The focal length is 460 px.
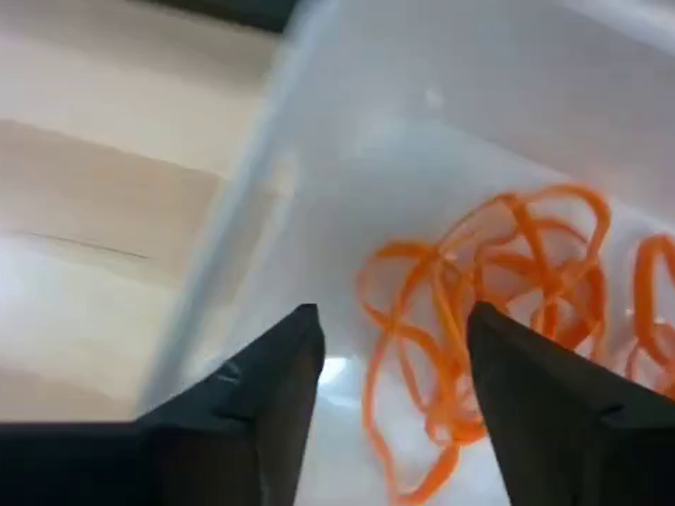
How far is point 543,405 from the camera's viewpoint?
72mm

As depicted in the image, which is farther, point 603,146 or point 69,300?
point 69,300

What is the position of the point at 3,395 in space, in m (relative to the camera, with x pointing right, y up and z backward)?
(-0.124, -0.053, -0.175)

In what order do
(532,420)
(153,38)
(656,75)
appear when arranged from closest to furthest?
(532,420)
(656,75)
(153,38)

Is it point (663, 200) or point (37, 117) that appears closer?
point (663, 200)

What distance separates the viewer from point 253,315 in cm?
16.6

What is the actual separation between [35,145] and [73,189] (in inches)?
0.85

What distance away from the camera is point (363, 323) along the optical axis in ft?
0.526

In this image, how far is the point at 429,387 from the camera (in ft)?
0.515

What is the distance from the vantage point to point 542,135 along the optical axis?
15.1cm

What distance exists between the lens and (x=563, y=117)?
15.0 centimetres

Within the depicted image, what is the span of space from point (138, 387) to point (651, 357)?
0.586 ft

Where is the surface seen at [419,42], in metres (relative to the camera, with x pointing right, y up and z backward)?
(0.028, 0.072, -0.154)

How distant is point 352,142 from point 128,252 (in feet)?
0.295

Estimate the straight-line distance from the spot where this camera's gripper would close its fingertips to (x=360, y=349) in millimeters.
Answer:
55

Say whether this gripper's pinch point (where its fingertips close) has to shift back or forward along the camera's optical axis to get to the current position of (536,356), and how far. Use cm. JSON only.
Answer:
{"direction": "back", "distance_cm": 3.3}

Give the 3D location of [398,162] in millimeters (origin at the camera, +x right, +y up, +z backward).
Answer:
(21, 31, -158)

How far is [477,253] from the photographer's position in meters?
0.153

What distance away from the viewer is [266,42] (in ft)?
0.537

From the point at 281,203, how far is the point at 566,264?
0.099m

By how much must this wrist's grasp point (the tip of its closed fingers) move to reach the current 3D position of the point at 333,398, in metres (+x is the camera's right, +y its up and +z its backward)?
(-0.017, -0.033, -0.054)

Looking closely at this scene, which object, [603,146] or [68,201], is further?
[68,201]

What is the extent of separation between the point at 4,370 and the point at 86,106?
10.2 centimetres

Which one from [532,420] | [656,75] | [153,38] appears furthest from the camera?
[153,38]

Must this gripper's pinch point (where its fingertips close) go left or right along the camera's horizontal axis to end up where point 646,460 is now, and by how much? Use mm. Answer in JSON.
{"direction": "right", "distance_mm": 20}

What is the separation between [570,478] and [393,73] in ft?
0.439

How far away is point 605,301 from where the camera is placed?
148 mm
